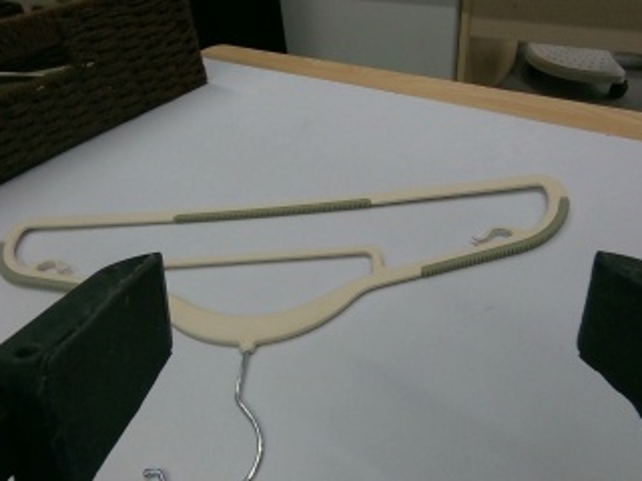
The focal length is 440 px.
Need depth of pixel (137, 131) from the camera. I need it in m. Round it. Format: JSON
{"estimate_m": 0.46}

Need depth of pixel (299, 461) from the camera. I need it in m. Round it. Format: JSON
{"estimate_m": 0.19}

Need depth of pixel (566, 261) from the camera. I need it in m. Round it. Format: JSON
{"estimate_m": 0.25}

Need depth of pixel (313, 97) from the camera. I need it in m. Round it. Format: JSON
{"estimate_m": 0.47}

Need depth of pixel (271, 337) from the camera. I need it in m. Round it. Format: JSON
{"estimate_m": 0.24}

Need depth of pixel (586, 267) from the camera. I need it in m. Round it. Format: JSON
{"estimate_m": 0.25}

